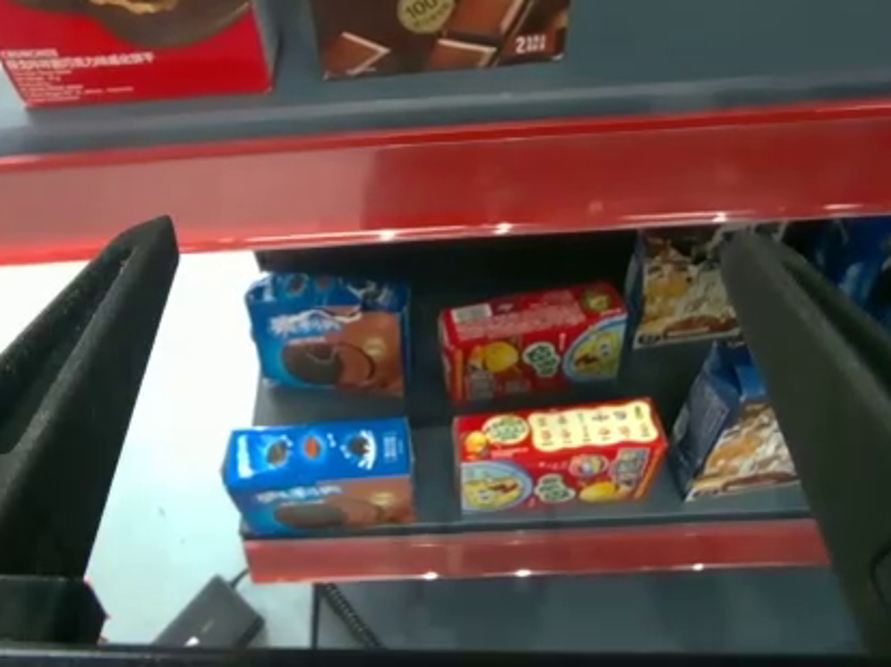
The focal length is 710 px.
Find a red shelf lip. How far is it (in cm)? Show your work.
Location: (870, 158)
Edge pixels: (518, 124), (524, 234)
Size in the image = √((524 - 518)² + (234 - 124)²) = 110 px
True size ≈ 4.0 cm
Depth = focal length · true size / size in the image = 710 · 4.0 / 110 = 25.8 cm
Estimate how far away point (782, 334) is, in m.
0.11
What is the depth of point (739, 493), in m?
0.52
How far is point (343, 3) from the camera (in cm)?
23.2
